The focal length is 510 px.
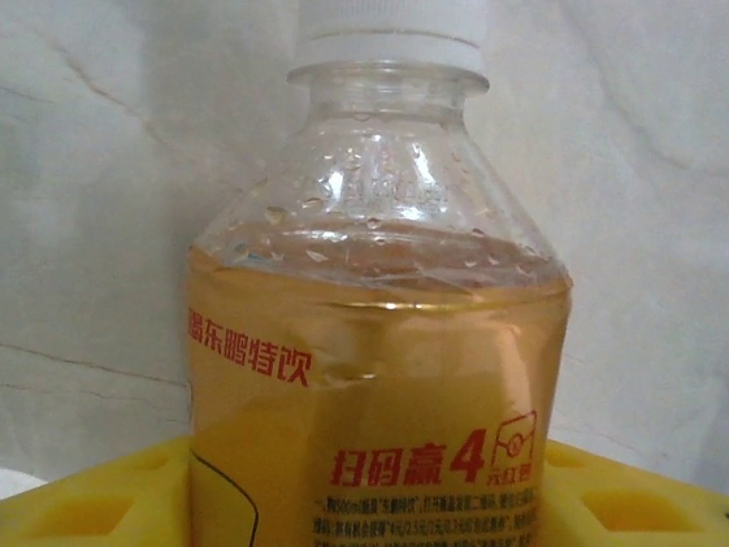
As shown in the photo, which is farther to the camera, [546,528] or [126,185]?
[126,185]

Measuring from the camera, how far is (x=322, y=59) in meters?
0.072

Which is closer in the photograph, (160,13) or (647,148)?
(160,13)

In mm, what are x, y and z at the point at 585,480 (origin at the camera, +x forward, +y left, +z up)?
(73, -31, -29)

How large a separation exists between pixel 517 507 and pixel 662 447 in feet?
1.121

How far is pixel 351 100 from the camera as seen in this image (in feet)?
0.240

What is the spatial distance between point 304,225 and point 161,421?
0.080 metres

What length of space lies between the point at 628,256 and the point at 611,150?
59 millimetres

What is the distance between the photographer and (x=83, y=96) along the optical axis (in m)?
0.097

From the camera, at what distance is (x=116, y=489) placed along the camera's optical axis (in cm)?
6.9

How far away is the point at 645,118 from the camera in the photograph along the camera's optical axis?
0.775ft

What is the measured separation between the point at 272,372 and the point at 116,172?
0.069 meters

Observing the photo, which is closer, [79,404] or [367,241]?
[367,241]

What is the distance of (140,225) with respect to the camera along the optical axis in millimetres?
108

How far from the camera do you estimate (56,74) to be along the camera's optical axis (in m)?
0.093

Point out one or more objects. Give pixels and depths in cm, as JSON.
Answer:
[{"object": "bottle", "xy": [376, 348], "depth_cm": 5.6}]

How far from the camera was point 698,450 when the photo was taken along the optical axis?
0.391m

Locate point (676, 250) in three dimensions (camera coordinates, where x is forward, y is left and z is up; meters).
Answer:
(0.288, -0.175, 0.013)
